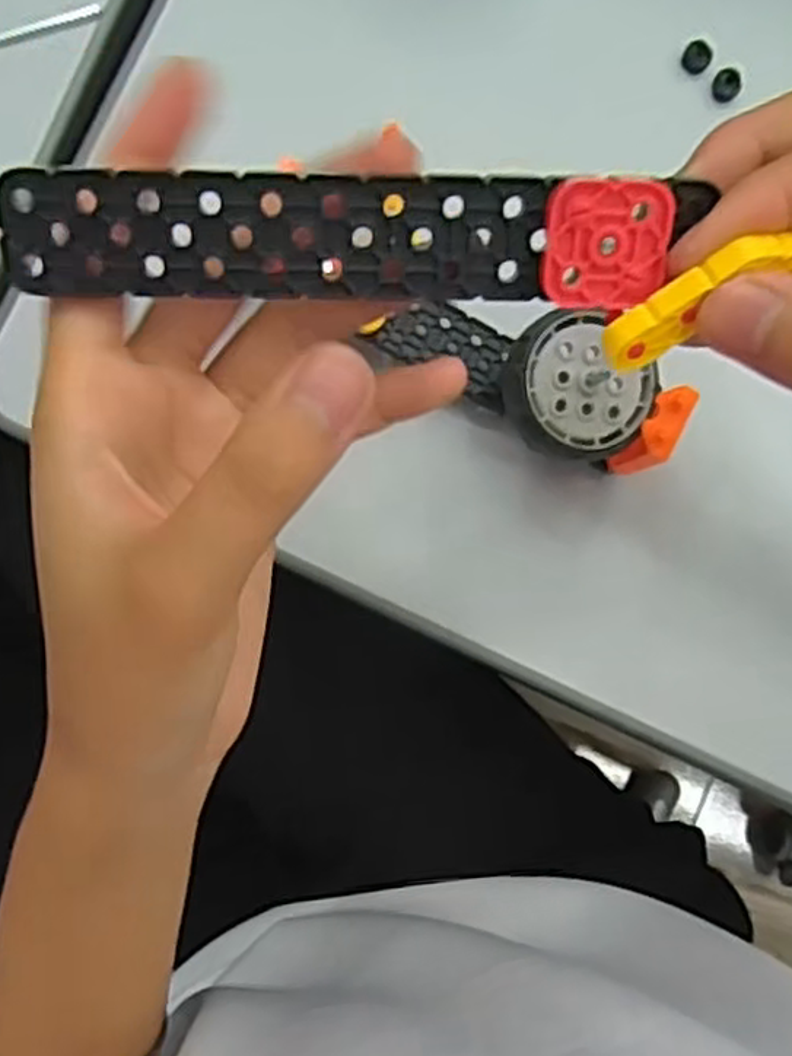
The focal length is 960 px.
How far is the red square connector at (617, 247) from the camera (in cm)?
20.1
